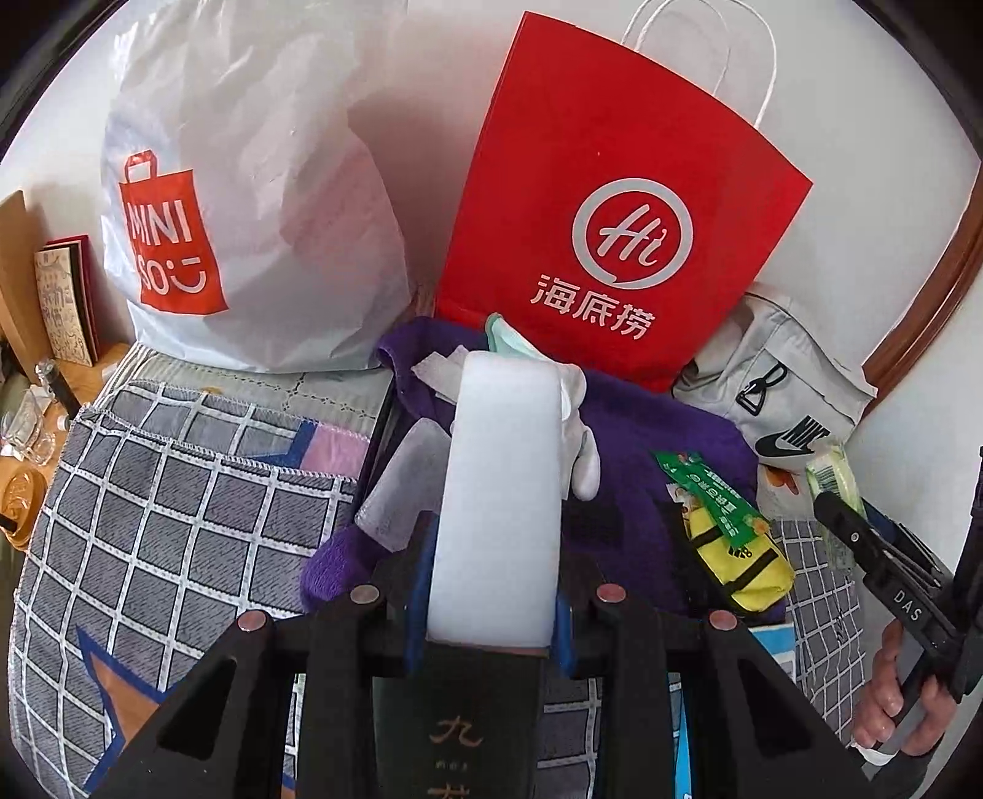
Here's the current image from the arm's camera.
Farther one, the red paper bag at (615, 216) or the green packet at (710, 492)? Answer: The green packet.
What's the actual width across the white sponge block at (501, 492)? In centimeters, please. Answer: ~2.9 cm.
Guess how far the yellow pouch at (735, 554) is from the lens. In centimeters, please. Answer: ~24.2 cm.
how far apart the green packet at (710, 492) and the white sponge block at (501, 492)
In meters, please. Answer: ~0.268 m.
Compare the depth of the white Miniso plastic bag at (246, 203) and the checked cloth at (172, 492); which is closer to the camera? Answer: The white Miniso plastic bag.
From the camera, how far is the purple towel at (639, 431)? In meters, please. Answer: ~0.322 m.
